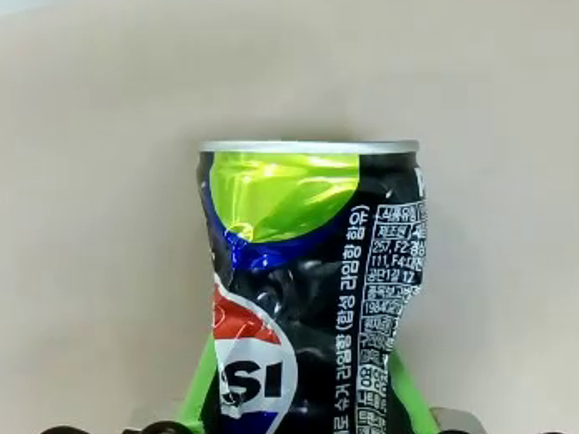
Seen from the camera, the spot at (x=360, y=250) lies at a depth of 4.8 inches.
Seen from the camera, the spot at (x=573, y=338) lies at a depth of 7.2 inches.
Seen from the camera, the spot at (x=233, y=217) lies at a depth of 4.7 inches.
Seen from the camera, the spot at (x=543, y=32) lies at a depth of 6.9 inches.
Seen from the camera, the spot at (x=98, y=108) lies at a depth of 6.2 inches.
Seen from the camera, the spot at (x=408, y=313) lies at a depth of 6.9 inches.
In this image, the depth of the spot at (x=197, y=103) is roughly 6.4 inches.
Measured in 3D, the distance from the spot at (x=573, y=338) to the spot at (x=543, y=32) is 3.9 inches.
